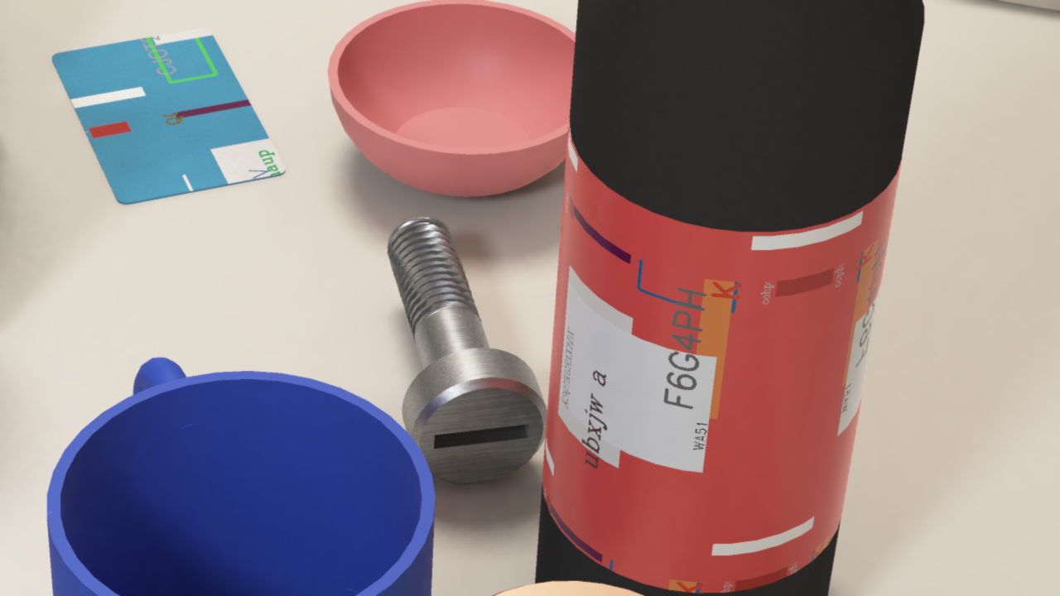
[request] Between the card at pixel (x=166, y=116) and the mug at pixel (x=240, y=492), which is at greater depth? Format: JSON
[reply] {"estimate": "card"}
[request] Between the bowl at pixel (x=456, y=94) and pixel (x=543, y=417), which is at greater depth? Format: JSON
[reply] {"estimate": "bowl at pixel (x=456, y=94)"}
[request] Between the bolt at pixel (x=461, y=379) and pixel (x=927, y=234), which is at greater depth? Format: JSON
[reply] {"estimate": "pixel (x=927, y=234)"}
[request] Between pixel (x=1033, y=102) and pixel (x=555, y=468), which is at greater depth? Format: JSON
[reply] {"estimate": "pixel (x=1033, y=102)"}
[request] How far is pixel (x=897, y=201) from me, looking through this camera (m)? Format: JSON
[reply] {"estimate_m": 0.861}
[request] I want to know how far pixel (x=472, y=144) is from the camera. Answer in m. Format: JSON
[reply] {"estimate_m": 0.866}
[request] what is distance of pixel (x=1, y=59) to the camera
Answer in m. Format: JSON
[reply] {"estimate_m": 0.896}
